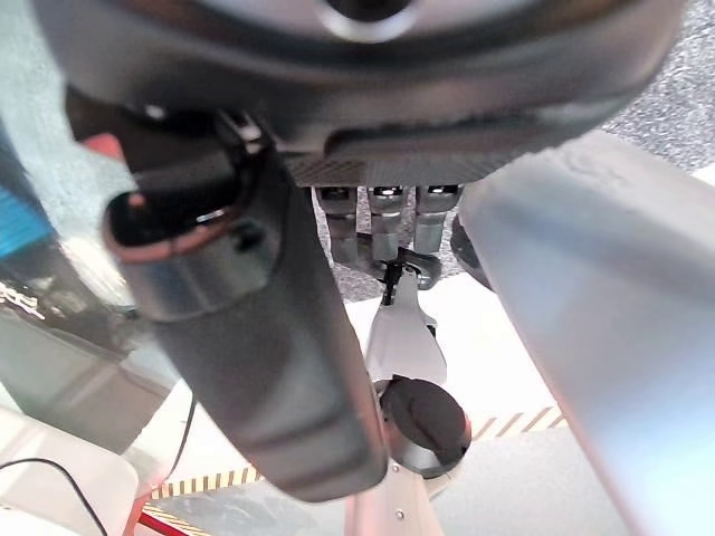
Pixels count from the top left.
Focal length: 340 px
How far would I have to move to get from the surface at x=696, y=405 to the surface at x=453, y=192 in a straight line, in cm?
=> 8 centimetres
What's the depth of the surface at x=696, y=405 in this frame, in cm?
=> 8 centimetres
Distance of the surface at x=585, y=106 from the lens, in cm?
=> 5 centimetres
